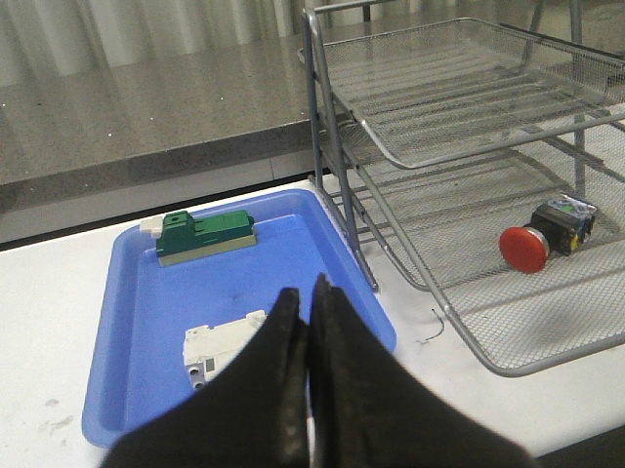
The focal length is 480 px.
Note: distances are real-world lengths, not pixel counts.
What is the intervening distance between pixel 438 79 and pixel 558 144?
16.5 cm

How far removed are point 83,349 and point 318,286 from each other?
1.464 feet

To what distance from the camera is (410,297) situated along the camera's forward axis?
19.02 inches

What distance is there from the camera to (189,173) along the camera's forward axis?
68.7 centimetres

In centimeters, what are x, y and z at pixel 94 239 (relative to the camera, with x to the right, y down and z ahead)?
(-30.1, 3.7, 66.2)

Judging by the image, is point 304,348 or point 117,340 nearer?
point 304,348

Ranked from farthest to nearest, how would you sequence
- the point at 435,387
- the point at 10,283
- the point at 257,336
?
1. the point at 10,283
2. the point at 435,387
3. the point at 257,336

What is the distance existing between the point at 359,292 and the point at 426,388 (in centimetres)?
38.6

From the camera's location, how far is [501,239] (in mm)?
374

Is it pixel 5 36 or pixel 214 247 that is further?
pixel 5 36

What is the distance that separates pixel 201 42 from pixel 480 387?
109.0 centimetres

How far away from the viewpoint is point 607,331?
1.358ft

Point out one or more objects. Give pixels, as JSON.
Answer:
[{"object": "rack", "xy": [507, 366]}]

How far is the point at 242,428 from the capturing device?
0.206 ft

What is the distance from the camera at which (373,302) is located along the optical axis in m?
0.442

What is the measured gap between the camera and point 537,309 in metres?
0.448

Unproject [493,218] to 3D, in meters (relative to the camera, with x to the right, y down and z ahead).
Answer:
(0.214, 0.008, 0.572)

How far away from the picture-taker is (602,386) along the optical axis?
1.216 feet
